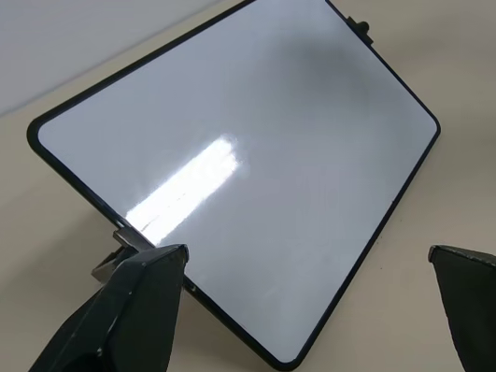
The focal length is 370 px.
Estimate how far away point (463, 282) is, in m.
0.087
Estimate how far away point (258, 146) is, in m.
0.247
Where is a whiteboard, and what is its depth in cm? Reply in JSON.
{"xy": [262, 142], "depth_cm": 25.0}
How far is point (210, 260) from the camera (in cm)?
20.7
